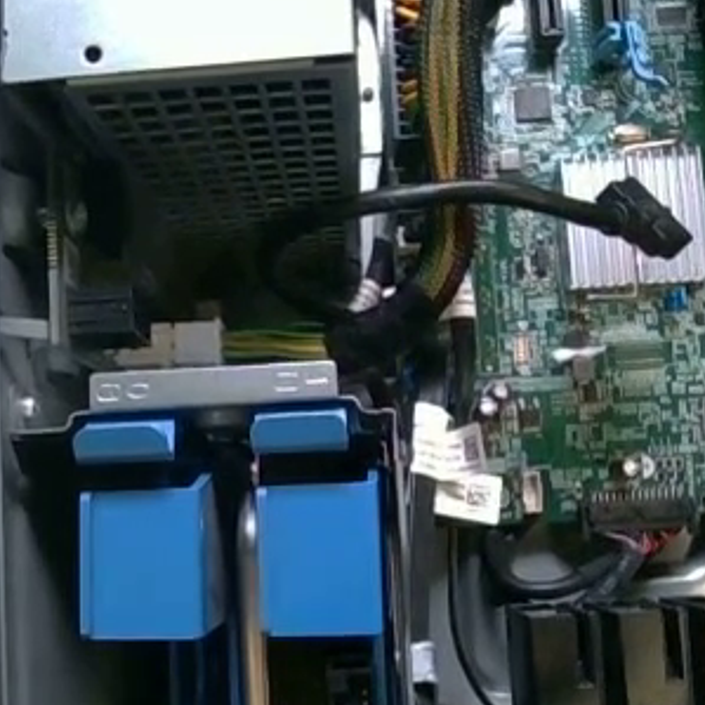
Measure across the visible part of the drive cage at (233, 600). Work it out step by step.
Physical size ≈ 5.9 cm
Edge pixels: (80, 635), (404, 562)
Apparent size = √((404 - 80)² + (635 - 562)²) = 332 px
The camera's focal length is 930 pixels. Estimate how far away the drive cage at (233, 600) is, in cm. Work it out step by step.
Depth = focal length × physical size / apparent size = 930 × 5.9 / 332 = 16.5 cm
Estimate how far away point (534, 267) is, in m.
0.30
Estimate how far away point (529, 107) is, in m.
0.31
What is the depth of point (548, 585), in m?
0.28
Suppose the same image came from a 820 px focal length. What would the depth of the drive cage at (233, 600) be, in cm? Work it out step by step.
Depth = focal length × physical size / apparent size = 820 × 5.9 / 332 = 14.6 cm
